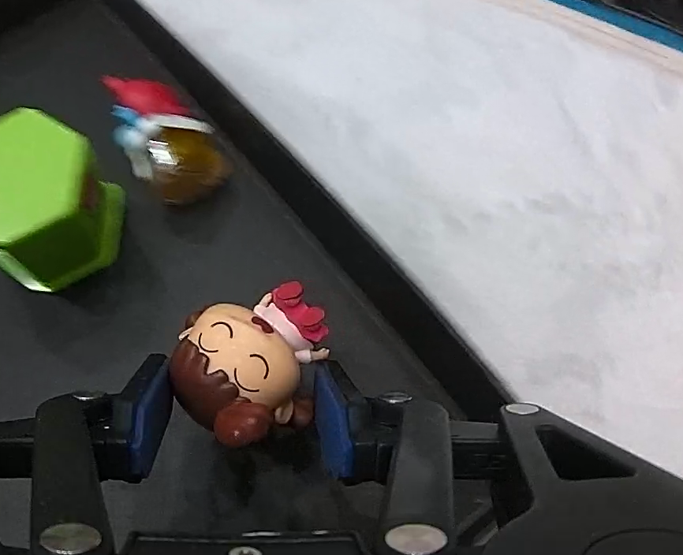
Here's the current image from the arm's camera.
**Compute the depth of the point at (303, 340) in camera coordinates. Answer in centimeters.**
13.5 cm.

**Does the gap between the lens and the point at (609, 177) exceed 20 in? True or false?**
False.

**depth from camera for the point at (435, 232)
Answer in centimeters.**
22.0 cm.

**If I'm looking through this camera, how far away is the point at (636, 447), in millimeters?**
180 mm.

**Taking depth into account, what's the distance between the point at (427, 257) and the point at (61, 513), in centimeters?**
17.2 cm.

